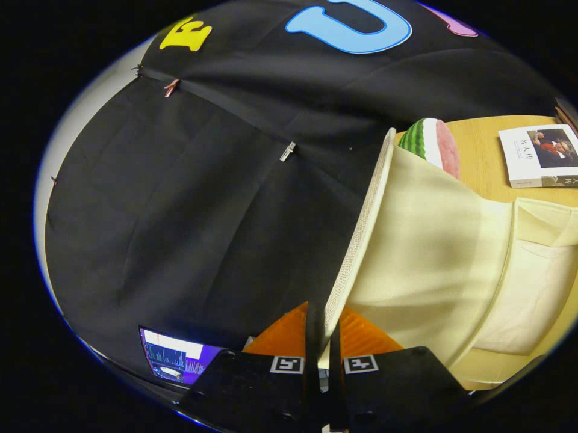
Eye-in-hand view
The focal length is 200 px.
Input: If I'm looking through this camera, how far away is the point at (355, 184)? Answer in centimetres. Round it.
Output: 94
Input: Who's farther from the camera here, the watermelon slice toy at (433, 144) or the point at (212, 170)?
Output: point at (212, 170)
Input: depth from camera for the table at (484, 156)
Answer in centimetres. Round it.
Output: 28
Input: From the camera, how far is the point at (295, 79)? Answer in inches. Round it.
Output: 21
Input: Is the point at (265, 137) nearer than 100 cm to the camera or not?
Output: yes
